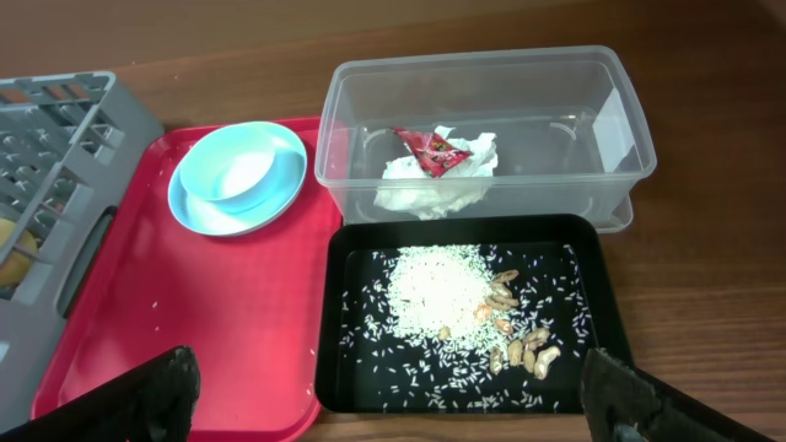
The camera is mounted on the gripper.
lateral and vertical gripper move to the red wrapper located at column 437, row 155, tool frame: 52 mm to the right and 49 mm down
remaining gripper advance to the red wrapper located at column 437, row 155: 367 mm
